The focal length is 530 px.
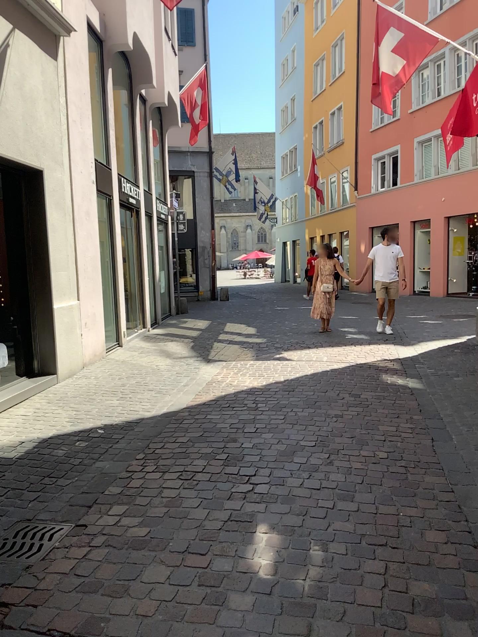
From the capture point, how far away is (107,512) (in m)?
2.91

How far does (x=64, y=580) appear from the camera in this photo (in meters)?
2.31

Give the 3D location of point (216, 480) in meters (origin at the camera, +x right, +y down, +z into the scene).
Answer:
(-0.14, 1.01, 3.27)

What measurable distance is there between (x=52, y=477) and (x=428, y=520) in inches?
89.8

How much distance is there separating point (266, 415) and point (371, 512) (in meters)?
1.80

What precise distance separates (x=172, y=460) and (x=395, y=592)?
1840 millimetres

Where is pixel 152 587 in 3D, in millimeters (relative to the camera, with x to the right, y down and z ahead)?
(-367, 1127, 2211)

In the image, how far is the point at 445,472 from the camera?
11.0 ft

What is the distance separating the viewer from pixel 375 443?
3838 millimetres

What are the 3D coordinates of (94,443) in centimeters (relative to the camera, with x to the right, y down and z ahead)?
(-110, 96, 402)

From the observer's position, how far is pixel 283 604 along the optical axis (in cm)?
208

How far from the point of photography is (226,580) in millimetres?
2238

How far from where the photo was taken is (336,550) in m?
2.46

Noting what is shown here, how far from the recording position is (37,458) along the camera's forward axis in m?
3.73

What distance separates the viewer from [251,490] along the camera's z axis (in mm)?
3104
